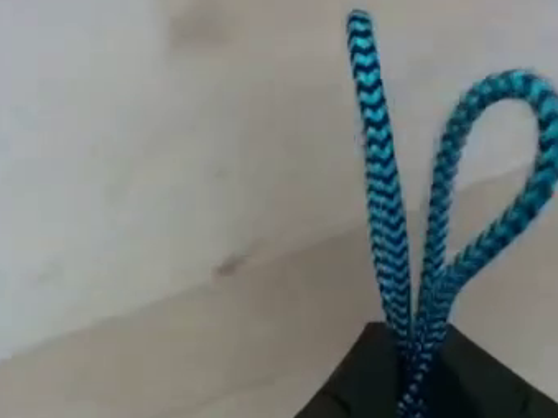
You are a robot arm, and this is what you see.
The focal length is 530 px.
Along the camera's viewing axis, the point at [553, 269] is 139 millimeters out.
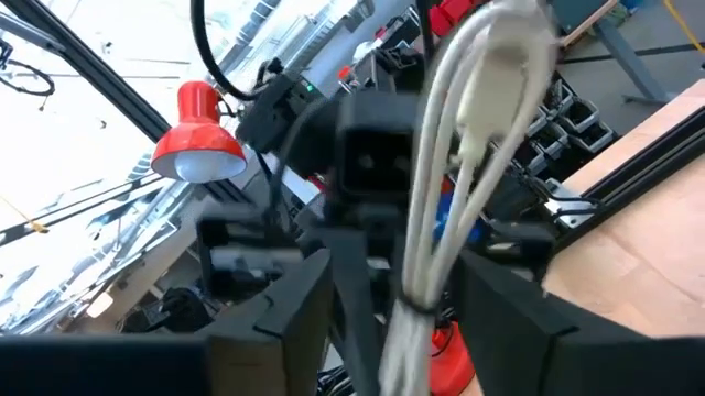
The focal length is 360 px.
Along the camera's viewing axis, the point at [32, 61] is 2290 millimeters out.
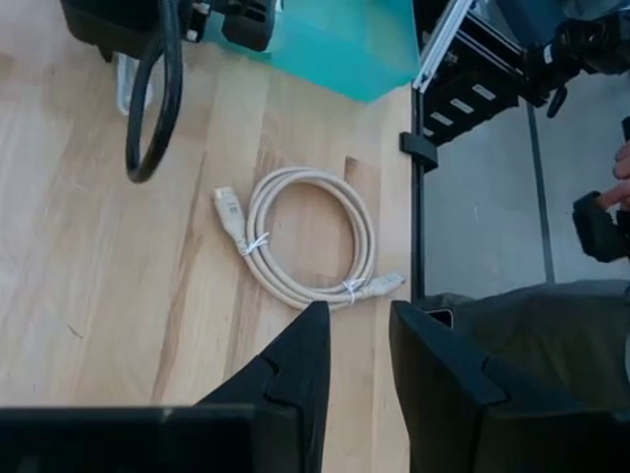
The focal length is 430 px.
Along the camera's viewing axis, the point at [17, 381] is 249 millimeters out.
